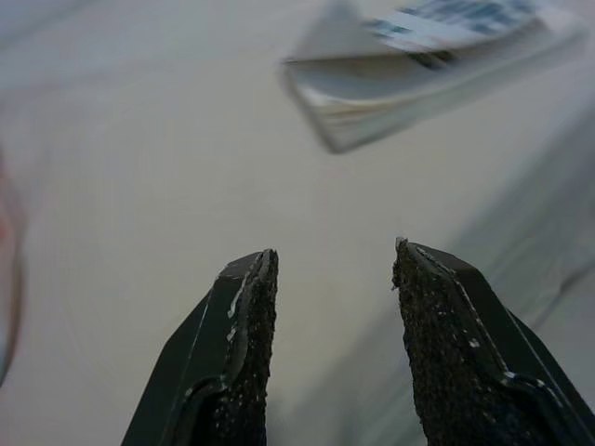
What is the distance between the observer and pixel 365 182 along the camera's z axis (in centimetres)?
23.4

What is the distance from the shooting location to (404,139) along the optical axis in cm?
24.6

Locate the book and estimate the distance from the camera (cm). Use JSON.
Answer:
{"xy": [437, 66], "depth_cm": 26.4}

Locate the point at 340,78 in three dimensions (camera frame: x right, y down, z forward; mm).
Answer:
(30, -110, 286)

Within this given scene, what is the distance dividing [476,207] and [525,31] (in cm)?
15.0

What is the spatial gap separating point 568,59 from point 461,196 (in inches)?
5.28

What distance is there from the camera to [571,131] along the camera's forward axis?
231mm

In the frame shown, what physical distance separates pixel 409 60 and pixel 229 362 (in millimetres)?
265

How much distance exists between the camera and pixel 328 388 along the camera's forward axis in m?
0.175

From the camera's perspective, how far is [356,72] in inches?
11.18

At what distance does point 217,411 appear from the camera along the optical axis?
6.1 cm

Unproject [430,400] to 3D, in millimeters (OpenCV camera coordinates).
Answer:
(28, 38, 81)

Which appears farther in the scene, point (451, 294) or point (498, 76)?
point (498, 76)

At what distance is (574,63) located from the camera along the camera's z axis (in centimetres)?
24.9

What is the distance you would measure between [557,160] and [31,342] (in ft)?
1.112

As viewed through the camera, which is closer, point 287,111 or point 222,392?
point 222,392

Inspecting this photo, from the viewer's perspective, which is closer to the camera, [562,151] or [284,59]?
[562,151]

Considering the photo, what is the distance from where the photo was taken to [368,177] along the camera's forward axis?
0.235 m
